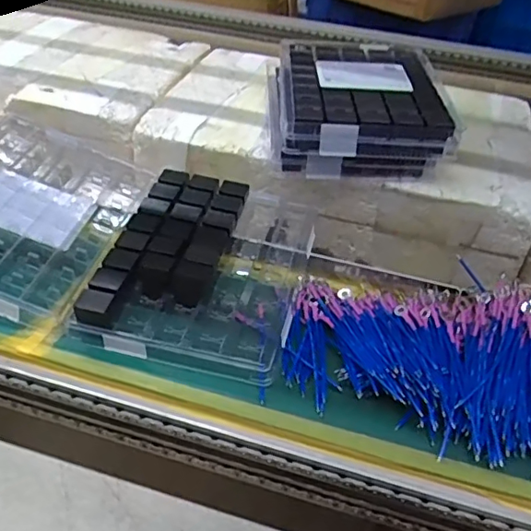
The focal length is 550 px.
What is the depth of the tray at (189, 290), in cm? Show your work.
Endpoints: (73, 305), (278, 352)
True span ≈ 19.2 cm
Span in pixels = sqrt((278 - 73)^2 + (352 - 305)^2) = 210 px
Depth = focal length * true span / span in pixels = 550 * 19.2 / 210 = 50.3 cm
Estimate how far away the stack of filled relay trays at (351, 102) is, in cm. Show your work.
Endpoints: (270, 123), (458, 123)
True span ≈ 21.0 cm
Span in pixels = 458 - 270 = 188 px
Depth = focal length * true span / span in pixels = 550 * 21.0 / 188 = 61.4 cm
